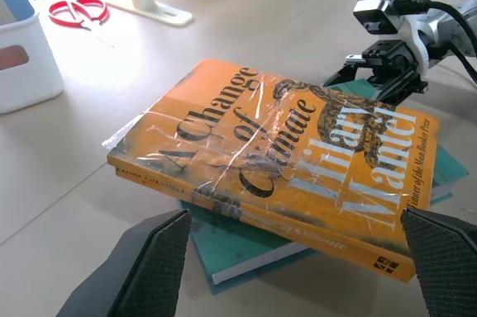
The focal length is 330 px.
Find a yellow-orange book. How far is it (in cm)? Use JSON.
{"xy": [315, 165], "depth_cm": 23.3}
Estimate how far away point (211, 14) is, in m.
0.517
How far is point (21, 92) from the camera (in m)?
0.360
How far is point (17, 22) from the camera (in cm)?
32.3
